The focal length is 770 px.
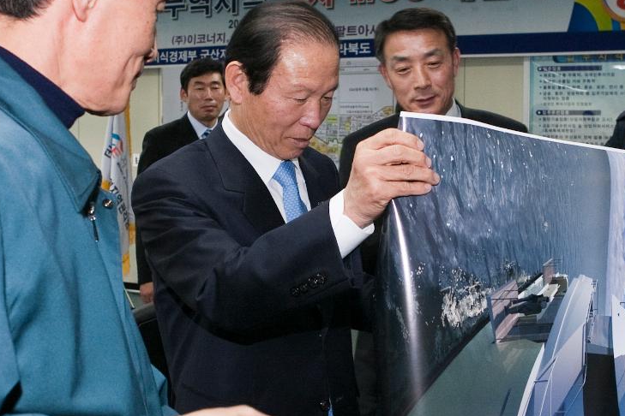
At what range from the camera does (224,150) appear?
172 centimetres

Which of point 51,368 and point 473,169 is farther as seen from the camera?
point 473,169

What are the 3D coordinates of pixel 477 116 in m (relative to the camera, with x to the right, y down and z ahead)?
(0.66, -0.37, 3.01)

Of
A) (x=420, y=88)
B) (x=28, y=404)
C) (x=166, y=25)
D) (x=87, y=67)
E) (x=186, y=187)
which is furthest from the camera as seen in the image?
(x=166, y=25)

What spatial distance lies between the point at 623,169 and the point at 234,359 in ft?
2.74

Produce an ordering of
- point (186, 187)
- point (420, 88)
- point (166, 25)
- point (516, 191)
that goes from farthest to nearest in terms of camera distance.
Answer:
point (166, 25)
point (420, 88)
point (186, 187)
point (516, 191)

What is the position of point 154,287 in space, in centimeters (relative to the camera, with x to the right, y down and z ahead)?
(-34, 17, 171)

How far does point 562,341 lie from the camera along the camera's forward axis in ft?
3.66

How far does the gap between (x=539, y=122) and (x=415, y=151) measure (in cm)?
479

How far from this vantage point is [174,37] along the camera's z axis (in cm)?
723

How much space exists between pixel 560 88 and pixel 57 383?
5.28 meters

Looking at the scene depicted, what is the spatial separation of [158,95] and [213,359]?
6.22 m

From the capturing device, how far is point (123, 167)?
5.23 metres

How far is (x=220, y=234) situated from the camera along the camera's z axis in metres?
1.50

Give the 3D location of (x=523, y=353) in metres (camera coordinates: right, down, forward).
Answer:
(0.31, 0.21, 1.10)

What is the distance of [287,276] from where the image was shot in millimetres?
1304

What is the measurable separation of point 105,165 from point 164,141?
0.58 m

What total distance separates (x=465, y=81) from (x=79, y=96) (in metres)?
5.31

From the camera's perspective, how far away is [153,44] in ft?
3.54

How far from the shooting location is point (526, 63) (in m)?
5.65

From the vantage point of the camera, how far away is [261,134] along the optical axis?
174cm

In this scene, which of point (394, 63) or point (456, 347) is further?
point (394, 63)

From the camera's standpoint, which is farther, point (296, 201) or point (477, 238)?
point (296, 201)
